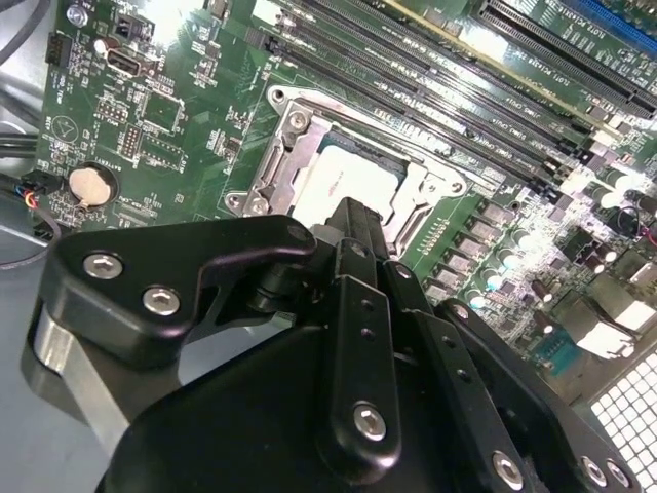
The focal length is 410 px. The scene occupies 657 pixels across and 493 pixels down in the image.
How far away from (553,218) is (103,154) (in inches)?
8.93

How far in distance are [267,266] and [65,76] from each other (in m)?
0.151

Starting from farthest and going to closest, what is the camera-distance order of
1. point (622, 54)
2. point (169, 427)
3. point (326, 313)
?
point (622, 54), point (326, 313), point (169, 427)

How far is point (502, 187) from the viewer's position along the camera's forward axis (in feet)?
0.653

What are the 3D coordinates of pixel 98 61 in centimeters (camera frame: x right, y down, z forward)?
(-10.1, -8.1, 17.7)

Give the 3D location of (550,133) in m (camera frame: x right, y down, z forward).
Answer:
(0.101, -0.050, 0.182)

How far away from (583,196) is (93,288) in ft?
0.706

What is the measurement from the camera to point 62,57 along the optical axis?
0.174 metres

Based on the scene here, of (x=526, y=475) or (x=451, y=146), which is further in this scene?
(x=451, y=146)

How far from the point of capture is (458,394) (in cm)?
7.7

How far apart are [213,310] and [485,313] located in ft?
0.608

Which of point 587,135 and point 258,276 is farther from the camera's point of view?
point 587,135

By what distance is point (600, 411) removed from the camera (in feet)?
0.685

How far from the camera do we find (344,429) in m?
0.059

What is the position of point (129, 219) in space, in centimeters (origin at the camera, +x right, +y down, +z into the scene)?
(-10.4, -1.3, 21.3)

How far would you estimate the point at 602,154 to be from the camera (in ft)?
0.571

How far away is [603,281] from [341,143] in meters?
0.159

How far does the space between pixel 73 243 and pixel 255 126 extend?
130 millimetres

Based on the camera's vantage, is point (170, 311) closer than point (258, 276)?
Yes

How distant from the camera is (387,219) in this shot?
202 millimetres

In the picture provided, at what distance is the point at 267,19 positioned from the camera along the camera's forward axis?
152 millimetres

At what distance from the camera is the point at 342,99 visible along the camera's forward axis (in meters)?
0.180

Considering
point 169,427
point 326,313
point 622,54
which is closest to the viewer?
point 169,427
